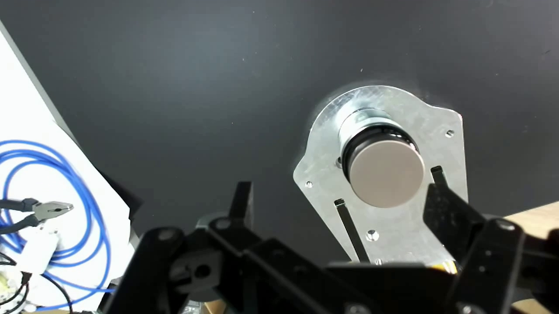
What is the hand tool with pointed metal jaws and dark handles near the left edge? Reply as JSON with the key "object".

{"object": "pliers"}

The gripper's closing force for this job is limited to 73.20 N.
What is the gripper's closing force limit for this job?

The closing force limit is 73.20 N.

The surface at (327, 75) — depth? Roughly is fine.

The camera is separated from the surface at (327, 75) by 35 cm.

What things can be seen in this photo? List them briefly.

Metal plate, round-topped cylinder, blue cable, pliers, black gripper, dark tabletop

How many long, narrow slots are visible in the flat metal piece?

Two long, narrow slots are visible in it.

